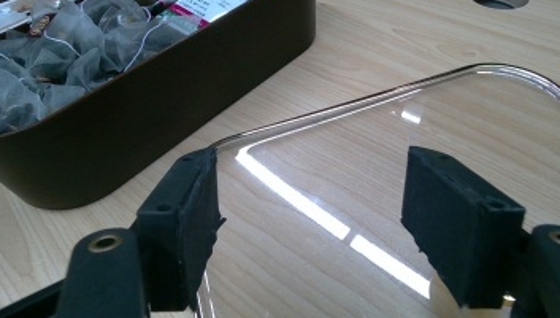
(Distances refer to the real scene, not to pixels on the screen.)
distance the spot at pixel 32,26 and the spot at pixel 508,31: 34.8 cm or so.
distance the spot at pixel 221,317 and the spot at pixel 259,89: 15.4 cm or so.
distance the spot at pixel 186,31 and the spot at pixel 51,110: 8.6 cm or so.
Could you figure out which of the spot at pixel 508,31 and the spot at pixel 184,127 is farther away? The spot at pixel 508,31 sits farther back.
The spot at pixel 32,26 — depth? 21.8 cm from the camera.
